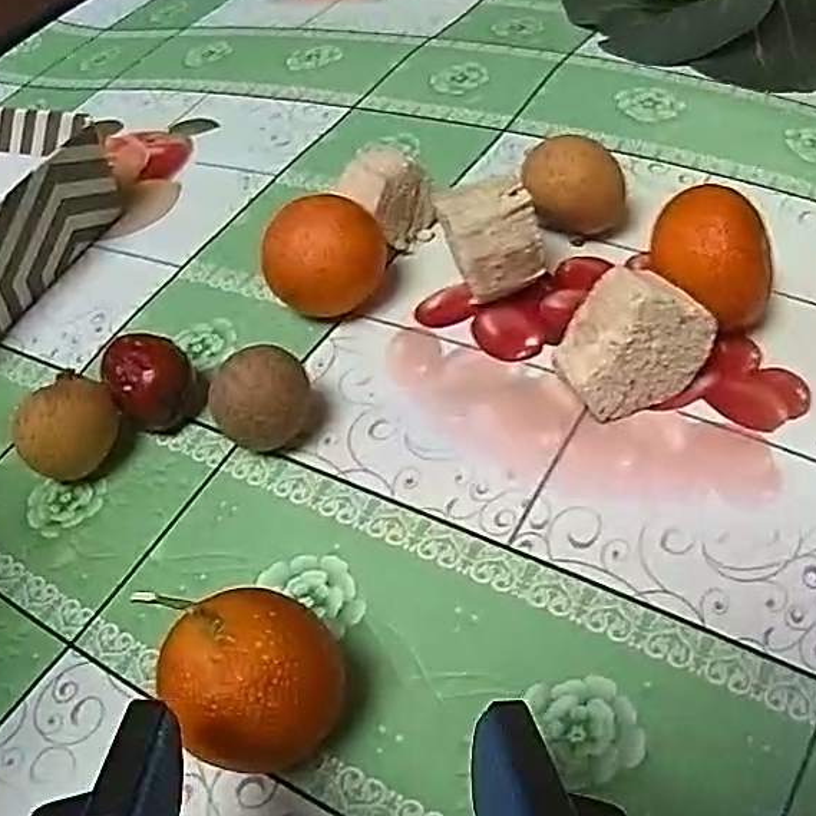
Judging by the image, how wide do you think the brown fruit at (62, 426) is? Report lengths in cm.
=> 2.5 centimetres
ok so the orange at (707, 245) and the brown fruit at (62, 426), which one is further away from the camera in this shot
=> the brown fruit
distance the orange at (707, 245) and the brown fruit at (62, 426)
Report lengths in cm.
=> 14.6 centimetres
